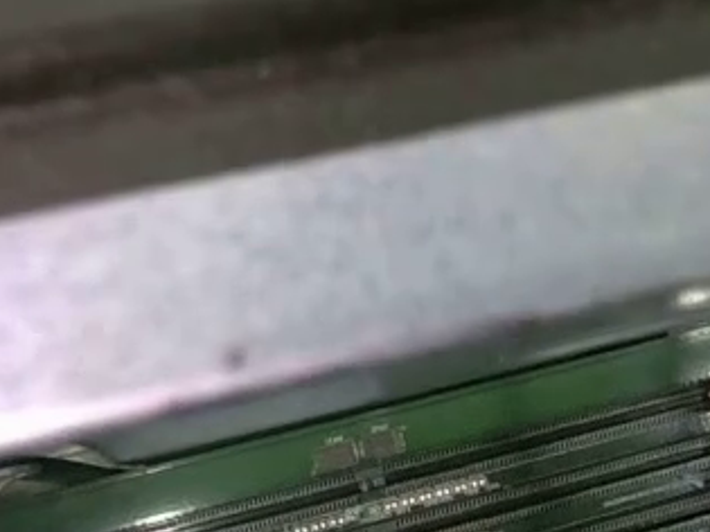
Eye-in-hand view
Prompt: How far is the surface at 145,515 away from the surface at 456,424? (in centimeters) Format: JSON
Response: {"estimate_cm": 6.0}

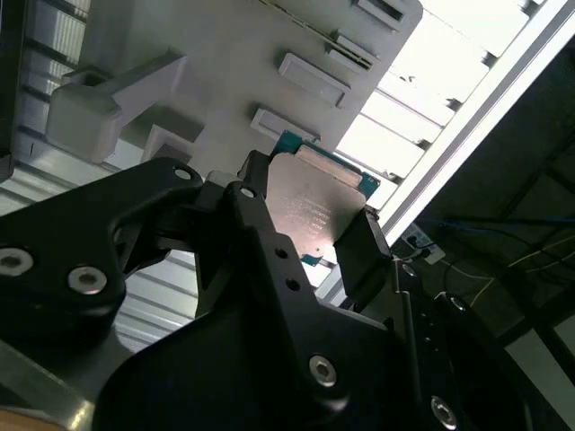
Prompt: How far is the surface at 465,257 away from the surface at 510,243? (in centimeters) Format: JSON
Response: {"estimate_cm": 16.6}

